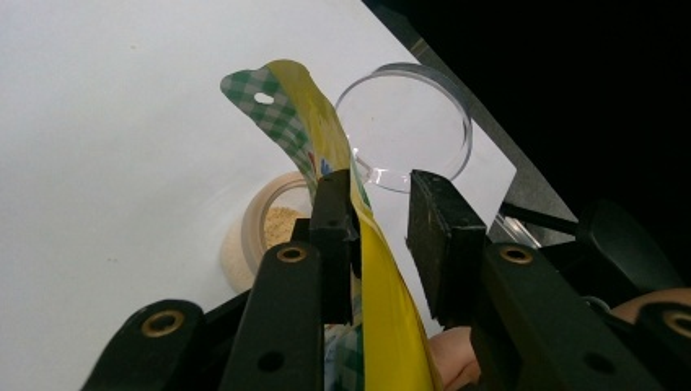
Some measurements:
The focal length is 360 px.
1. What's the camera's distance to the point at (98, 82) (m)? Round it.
Roughly 0.27 m from the viewpoint.
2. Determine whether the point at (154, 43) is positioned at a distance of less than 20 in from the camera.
yes
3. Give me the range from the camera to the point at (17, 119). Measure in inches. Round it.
The point at (17, 119) sits about 9 in away.
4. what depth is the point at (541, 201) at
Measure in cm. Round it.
Approximately 161 cm.
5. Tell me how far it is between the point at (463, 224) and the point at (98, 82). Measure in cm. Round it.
~30 cm
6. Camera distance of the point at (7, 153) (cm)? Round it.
The point at (7, 153) sits about 23 cm away.
